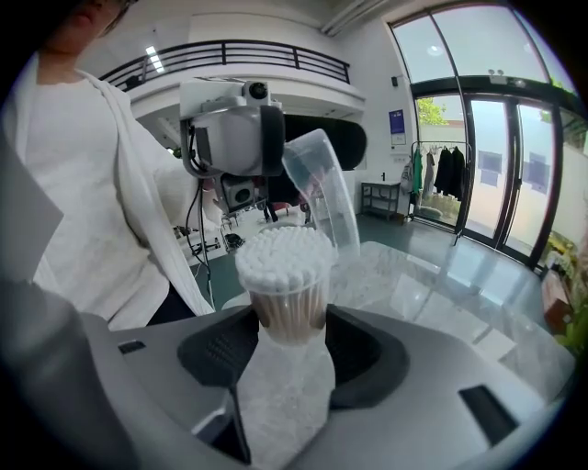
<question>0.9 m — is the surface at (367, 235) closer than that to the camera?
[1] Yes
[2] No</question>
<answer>2</answer>
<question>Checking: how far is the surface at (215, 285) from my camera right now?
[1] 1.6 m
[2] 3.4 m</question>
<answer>1</answer>
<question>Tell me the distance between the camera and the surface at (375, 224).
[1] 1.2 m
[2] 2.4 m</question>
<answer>2</answer>
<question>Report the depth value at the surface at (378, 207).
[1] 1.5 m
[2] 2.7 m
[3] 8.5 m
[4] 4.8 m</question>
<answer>2</answer>
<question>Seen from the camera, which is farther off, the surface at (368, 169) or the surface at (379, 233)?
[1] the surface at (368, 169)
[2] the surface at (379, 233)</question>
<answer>1</answer>
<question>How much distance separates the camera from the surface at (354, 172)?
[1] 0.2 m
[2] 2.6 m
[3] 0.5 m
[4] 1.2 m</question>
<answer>2</answer>
